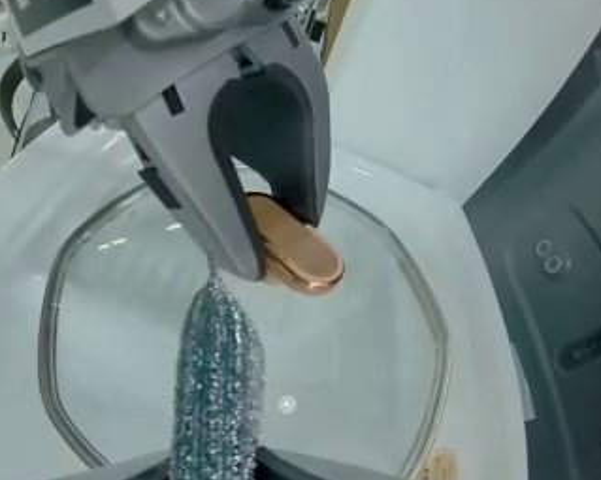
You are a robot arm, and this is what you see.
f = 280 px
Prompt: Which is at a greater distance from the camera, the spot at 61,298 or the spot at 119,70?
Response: The spot at 61,298.

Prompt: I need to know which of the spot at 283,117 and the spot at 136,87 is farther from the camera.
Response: The spot at 283,117.

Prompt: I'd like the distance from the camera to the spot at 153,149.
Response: 9.0 cm.

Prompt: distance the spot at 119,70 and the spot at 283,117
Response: 8.8 cm.

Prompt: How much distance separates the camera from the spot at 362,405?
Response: 17.4 cm.

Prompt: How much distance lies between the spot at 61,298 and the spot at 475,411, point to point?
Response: 32.8 cm.

